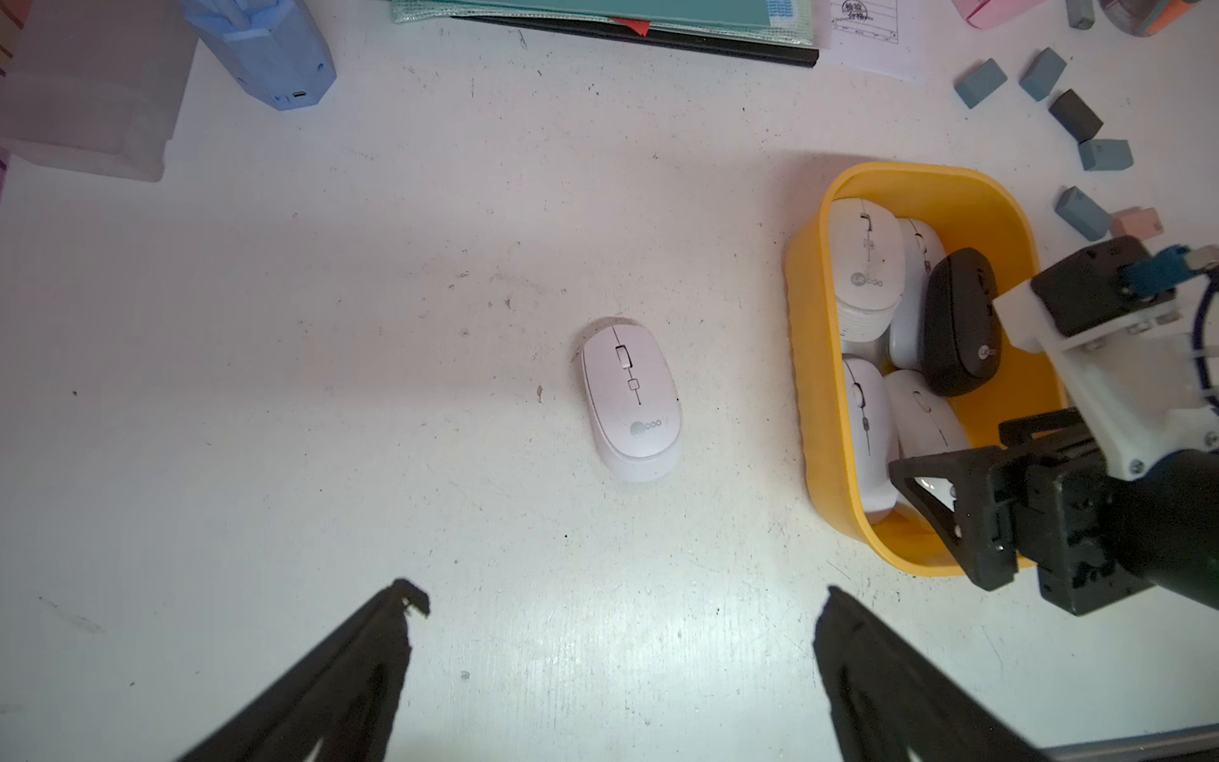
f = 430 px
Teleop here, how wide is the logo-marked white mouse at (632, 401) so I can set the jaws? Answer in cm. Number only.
5.8

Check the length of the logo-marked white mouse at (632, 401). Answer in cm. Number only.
10.3

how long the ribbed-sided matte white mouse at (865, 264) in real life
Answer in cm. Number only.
9.4

